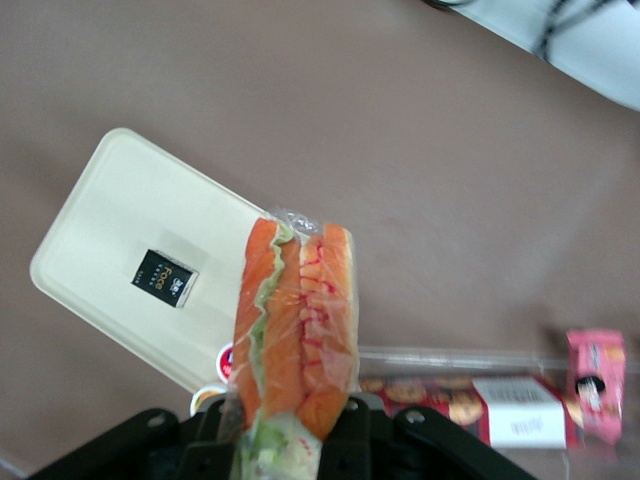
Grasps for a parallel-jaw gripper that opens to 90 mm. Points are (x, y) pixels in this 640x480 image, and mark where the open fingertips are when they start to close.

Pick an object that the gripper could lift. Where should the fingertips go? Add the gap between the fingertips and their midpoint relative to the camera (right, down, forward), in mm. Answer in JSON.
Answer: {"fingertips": [[155, 305], [179, 246]], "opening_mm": 89, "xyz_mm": [-220, 49, 539]}

